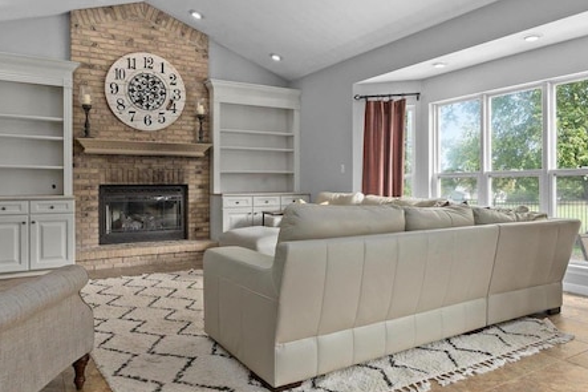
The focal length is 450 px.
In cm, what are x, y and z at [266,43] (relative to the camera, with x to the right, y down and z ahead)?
(-39, -216, 629)

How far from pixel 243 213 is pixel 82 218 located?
6.77ft

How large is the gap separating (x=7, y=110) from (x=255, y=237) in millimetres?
3510

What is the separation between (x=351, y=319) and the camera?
235 cm

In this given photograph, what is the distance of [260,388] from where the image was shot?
2231 mm

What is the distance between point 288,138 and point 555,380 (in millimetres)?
5566

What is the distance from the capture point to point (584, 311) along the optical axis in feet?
11.6

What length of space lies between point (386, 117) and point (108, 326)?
4.05 meters

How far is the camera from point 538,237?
3.14 metres

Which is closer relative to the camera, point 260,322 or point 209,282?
point 260,322

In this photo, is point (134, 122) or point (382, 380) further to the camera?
point (134, 122)

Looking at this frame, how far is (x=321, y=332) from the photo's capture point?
89.3 inches

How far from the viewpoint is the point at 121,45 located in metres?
6.06

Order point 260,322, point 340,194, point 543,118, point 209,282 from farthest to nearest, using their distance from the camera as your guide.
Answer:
point 340,194
point 543,118
point 209,282
point 260,322

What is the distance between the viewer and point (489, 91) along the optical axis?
16.2 feet

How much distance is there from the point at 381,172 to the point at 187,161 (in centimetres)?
279

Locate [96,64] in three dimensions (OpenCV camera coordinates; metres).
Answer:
(-2.57, -1.72, 5.91)

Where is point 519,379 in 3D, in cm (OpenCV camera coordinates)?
(120, 97, 233)

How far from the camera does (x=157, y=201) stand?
636 centimetres

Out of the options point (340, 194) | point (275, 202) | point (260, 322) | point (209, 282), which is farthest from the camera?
point (275, 202)

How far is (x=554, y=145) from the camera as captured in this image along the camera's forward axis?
4.43m

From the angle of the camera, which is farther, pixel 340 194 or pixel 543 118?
pixel 340 194

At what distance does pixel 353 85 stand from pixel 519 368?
4.27 m
